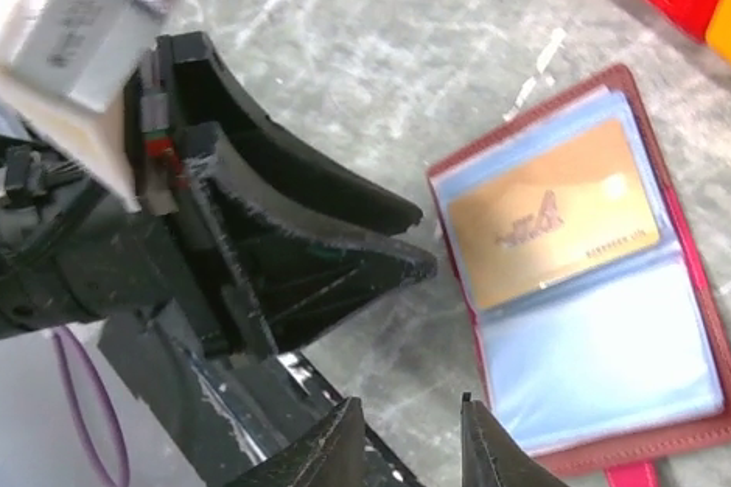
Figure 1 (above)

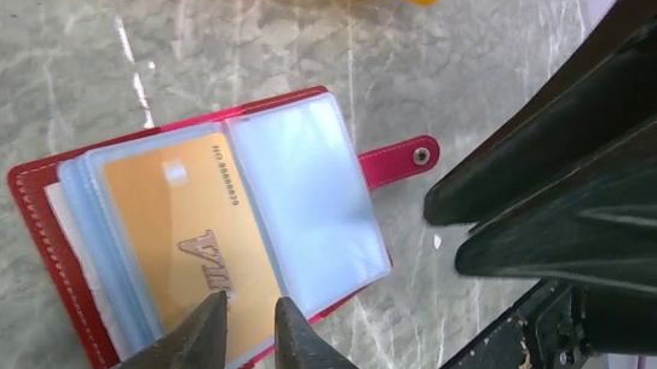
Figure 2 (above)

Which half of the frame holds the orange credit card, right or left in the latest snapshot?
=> left
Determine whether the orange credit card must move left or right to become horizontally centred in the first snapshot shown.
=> left
